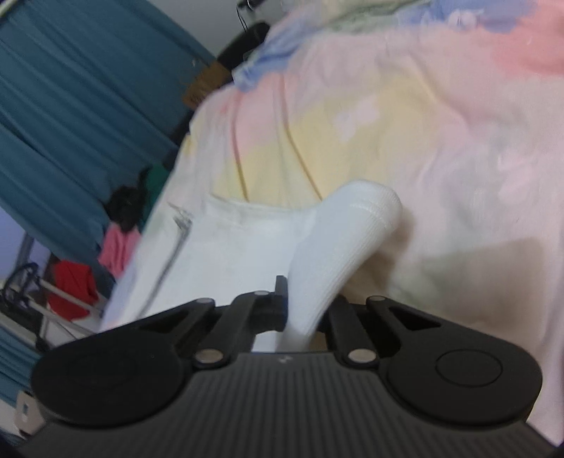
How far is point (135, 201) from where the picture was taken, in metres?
Roughly 1.084 m from the viewpoint.
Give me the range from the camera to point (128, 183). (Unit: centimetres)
Maybe 129.1 cm.
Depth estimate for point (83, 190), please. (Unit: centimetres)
Estimated at 113.5 cm.
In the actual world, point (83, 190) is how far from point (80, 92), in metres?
0.594 m
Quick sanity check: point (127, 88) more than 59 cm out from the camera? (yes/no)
Yes
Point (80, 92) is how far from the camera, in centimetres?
Depth: 101.4 cm.
